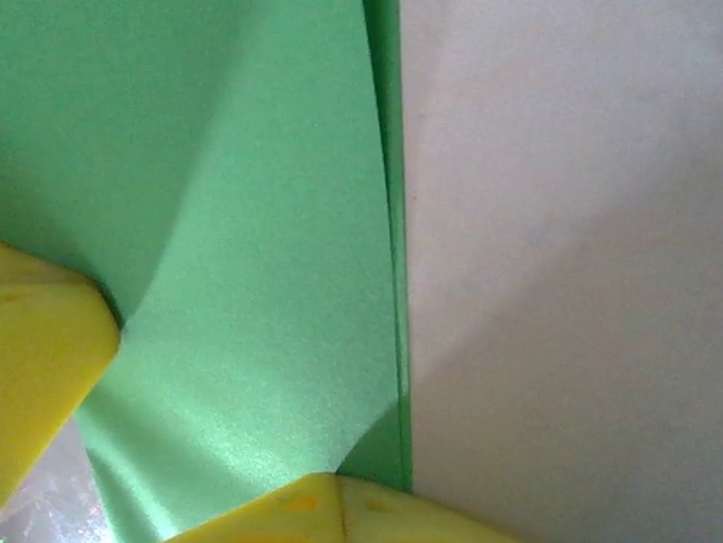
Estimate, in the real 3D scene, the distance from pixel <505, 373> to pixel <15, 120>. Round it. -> 4 in
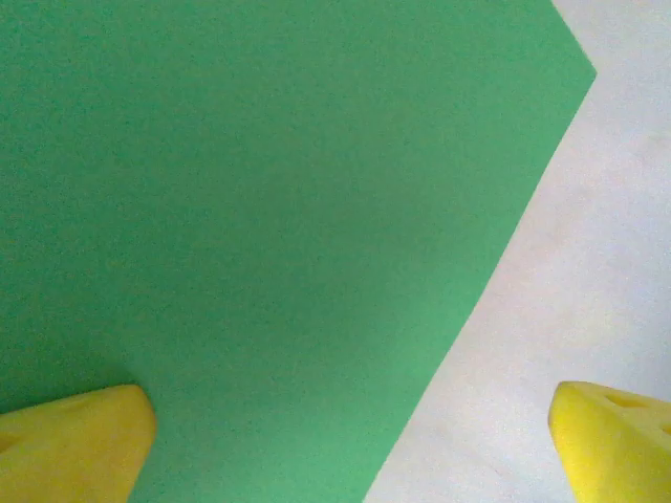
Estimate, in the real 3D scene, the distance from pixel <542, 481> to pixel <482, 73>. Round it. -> 7 in
